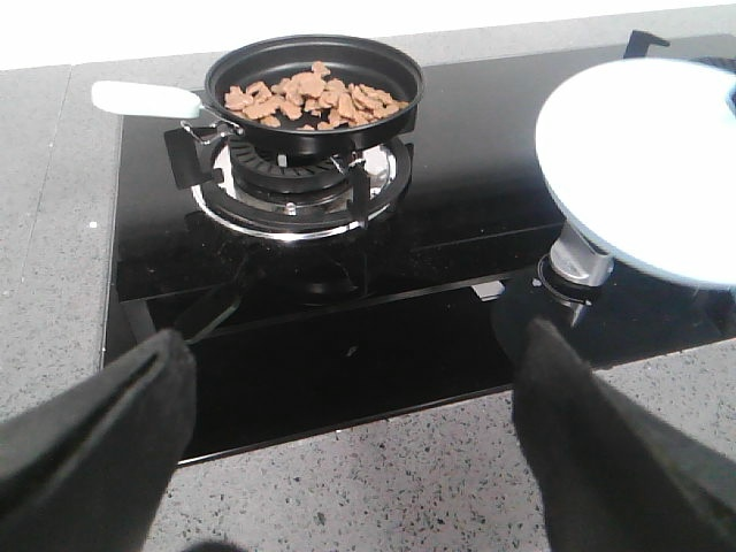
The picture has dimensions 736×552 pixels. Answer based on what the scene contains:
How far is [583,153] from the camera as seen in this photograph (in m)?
0.339

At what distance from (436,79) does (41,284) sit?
17.04 inches

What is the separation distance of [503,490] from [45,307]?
0.307m

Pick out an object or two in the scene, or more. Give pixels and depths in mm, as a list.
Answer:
- frying pan [313, 93]: 426 mm

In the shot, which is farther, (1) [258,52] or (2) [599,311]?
(1) [258,52]

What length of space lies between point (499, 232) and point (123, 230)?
28.6 cm

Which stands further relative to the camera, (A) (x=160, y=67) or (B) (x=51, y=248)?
(A) (x=160, y=67)

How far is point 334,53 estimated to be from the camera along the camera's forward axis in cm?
49.0

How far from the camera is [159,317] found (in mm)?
367

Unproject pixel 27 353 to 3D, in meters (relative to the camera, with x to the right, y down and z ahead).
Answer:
(-0.210, 0.063, 0.349)

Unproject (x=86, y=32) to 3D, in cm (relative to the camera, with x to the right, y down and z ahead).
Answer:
(-30.8, -23.8, 62.1)

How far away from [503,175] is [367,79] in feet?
0.466

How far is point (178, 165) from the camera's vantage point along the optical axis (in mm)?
424

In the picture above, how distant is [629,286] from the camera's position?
0.393 m

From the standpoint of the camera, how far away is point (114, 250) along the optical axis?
1.359 feet

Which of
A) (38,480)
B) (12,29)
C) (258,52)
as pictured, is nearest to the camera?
(38,480)

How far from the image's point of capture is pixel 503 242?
1.393 ft

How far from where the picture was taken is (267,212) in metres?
0.424
